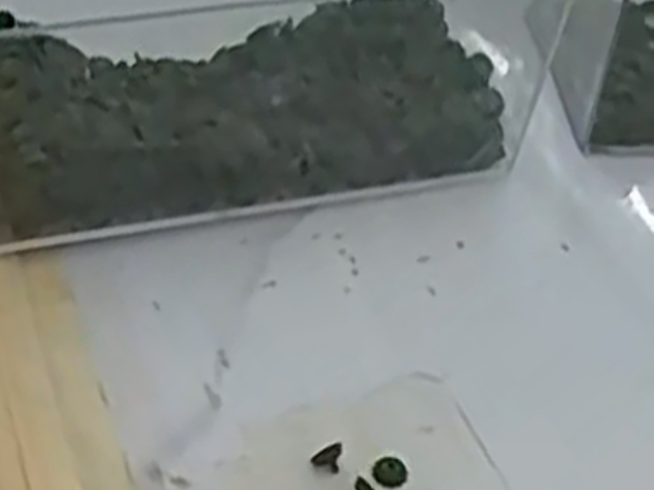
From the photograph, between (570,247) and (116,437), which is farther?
(570,247)

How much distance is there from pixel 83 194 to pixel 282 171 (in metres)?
0.06

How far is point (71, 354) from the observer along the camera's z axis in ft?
1.05

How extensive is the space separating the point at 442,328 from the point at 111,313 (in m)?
0.09

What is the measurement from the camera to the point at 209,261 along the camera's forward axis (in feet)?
1.14

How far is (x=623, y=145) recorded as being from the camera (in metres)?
0.39

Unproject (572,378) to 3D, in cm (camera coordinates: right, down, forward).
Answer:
(6.3, 3.5, 32.7)

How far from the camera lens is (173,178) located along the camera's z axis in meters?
0.34

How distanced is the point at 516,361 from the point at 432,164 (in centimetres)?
6.8

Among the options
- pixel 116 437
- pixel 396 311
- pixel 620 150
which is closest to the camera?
pixel 116 437

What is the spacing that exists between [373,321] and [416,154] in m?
0.06

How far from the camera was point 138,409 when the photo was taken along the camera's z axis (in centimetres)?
31.1

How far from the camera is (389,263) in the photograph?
0.35m

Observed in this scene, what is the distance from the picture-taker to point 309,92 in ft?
1.25

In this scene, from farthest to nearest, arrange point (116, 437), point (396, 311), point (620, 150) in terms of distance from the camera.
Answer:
point (620, 150), point (396, 311), point (116, 437)

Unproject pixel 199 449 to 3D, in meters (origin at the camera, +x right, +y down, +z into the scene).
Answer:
(-0.031, 0.050, 0.303)

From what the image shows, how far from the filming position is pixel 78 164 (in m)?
0.32

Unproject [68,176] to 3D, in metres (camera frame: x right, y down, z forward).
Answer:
(-0.068, -0.018, 0.325)

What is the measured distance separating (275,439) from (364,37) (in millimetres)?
143

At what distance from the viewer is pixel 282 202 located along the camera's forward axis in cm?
35.7

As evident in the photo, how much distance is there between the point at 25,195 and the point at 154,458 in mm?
82

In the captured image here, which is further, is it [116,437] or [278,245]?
[278,245]

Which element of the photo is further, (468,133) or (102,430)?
(468,133)
